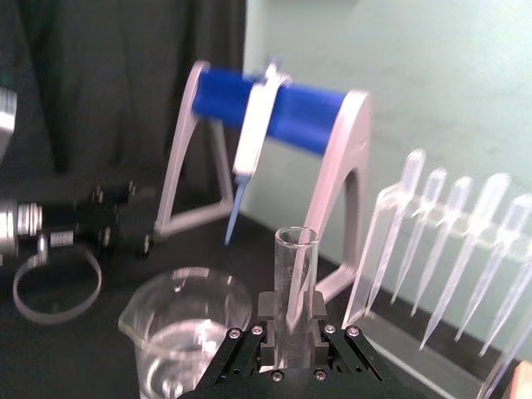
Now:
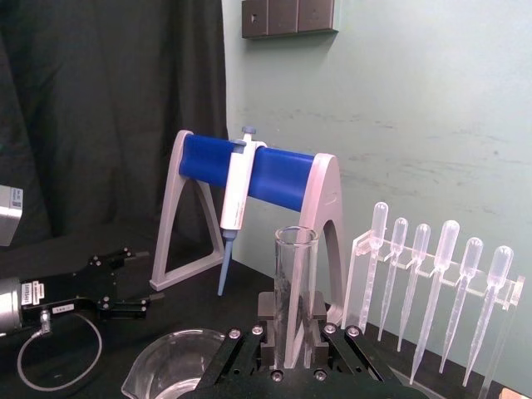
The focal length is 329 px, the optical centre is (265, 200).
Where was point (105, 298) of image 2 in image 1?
[107, 230]
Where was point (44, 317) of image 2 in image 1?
[41, 241]
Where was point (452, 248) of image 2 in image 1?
[495, 206]
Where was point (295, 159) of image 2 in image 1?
[323, 96]
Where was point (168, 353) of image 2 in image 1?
[170, 293]
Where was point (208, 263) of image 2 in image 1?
[216, 211]
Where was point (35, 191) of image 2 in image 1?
[39, 122]
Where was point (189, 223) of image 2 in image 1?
[197, 173]
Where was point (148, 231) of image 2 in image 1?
[155, 176]
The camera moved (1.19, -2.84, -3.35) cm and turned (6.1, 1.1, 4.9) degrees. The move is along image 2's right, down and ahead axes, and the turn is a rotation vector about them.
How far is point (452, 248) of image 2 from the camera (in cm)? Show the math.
Match in image 1: (495, 206)
Lens distortion: small
Without the rotation = (495, 206) rotated by (-6.1, -1.1, -4.9) degrees = (488, 222)
Parallax in x = 488 − 452 = 36 px
Pixels from centre = 488 − 265 = 223 px
Depth = (focal length × move right − pixels from centre × move ahead) / parallax = (329 × 1.19 − 223 × (-3.35)) / 36 = (391.51 − (-747.05)) / 36 = 1138.56 / 36 = 31.6 cm
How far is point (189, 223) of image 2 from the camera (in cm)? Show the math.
Match in image 1: (197, 173)
Lens distortion: small
Without the rotation = (197, 173) rotated by (-6.1, -1.1, -4.9) degrees = (190, 214)
Parallax in y = 214 − 223 = -9 px, too small to triangulate
Estimated depth ≈ 101.7 cm
